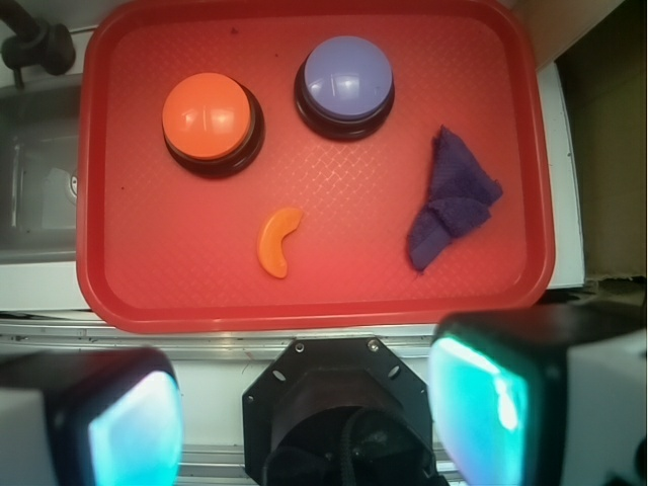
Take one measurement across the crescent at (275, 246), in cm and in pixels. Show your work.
Actual size ≈ 5.6 cm
Opposite edges: (268, 272), (286, 208)
Apparent size = √((286 − 268)² + (272 − 208)²) = 66 px
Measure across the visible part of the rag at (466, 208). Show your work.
Actual size ≈ 5.6 cm
Opposite edges: (427, 197), (490, 215)
Apparent size = √((490 − 427)² + (215 − 197)²) = 66 px
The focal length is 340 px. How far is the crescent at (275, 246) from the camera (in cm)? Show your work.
Depth = focal length × actual size / apparent size = 340 × 5.6 / 66 = 28.8 cm
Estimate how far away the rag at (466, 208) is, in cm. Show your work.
Depth = focal length × actual size / apparent size = 340 × 5.6 / 66 = 28.8 cm
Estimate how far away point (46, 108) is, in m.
0.294
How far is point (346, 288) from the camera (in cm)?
28.4
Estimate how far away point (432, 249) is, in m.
0.278
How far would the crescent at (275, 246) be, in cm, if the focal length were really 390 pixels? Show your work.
Depth = focal length × actual size / apparent size = 390 × 5.6 / 66 = 33.1 cm
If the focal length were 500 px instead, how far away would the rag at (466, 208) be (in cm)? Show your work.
Depth = focal length × actual size / apparent size = 500 × 5.6 / 66 = 42.4 cm
